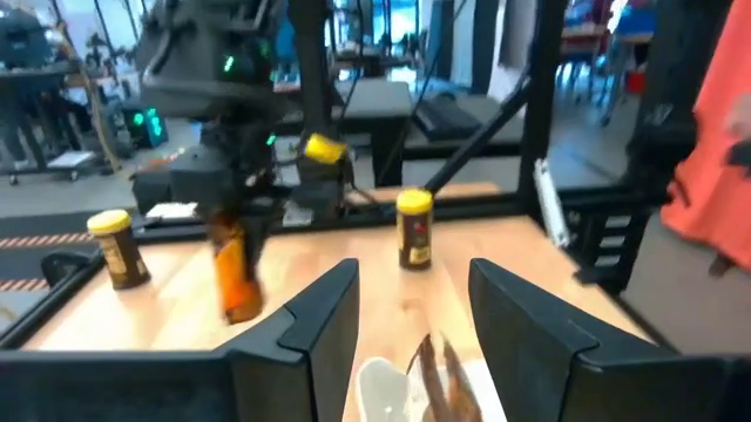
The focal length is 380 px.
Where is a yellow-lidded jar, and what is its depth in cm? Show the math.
Location: (108, 226)
Edges: (103, 211), (136, 285)
Size in the image = √((136 − 103)² + (285 − 211)²) = 81 px
Real size ≈ 11.3 cm
Depth = focal length × real size ÷ size in the image = 380 × 11.3 ÷ 81 = 53.0 cm
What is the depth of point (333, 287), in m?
0.08
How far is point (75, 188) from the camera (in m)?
3.43
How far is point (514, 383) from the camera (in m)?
0.08
